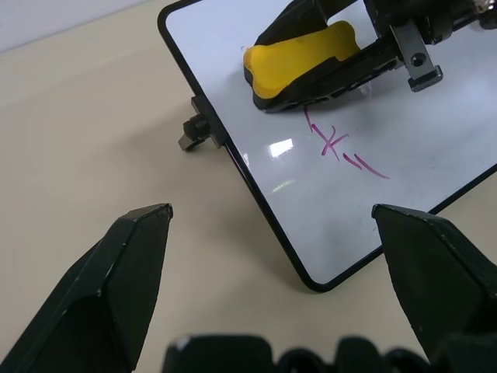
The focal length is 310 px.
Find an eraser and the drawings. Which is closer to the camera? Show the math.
Eraser: at (299, 57), depth ≈ 16.7 cm
Drawings: at (329, 143), depth ≈ 19.0 cm
Comparison: 16.7 < 19.0
Answer: eraser
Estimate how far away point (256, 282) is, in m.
0.214
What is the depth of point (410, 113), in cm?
20.2
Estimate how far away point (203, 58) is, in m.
0.183
